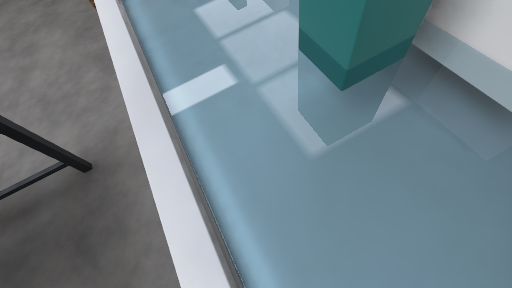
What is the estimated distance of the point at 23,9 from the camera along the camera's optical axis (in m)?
2.46

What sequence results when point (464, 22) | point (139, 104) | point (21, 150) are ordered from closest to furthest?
point (464, 22) < point (139, 104) < point (21, 150)

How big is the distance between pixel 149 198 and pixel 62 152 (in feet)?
1.61

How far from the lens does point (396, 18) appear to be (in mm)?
190

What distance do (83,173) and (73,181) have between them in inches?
2.57

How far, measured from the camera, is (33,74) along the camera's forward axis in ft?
6.22

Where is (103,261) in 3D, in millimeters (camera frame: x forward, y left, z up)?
(1114, 719, -554)

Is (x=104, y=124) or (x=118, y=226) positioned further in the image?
(x=104, y=124)

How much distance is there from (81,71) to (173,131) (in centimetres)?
202.9

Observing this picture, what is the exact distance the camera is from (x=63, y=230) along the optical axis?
121.8cm

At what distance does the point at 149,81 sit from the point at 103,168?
1278 millimetres

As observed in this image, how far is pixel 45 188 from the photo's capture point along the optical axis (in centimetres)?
135.8

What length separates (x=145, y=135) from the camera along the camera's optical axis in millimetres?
288

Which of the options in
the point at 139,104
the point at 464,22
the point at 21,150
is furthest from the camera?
the point at 21,150

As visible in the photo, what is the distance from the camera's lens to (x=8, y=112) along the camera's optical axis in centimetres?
171.9

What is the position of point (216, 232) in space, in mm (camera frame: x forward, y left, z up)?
(241, 40, -90)

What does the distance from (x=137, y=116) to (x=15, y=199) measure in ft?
5.41

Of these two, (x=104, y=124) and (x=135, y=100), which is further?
(x=104, y=124)

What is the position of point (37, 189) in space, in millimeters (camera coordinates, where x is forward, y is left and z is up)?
(1363, 1260, -262)

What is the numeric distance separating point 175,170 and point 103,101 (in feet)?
5.59

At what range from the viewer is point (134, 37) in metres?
0.42

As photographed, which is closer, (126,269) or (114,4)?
(114,4)

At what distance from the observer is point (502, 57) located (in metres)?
0.19
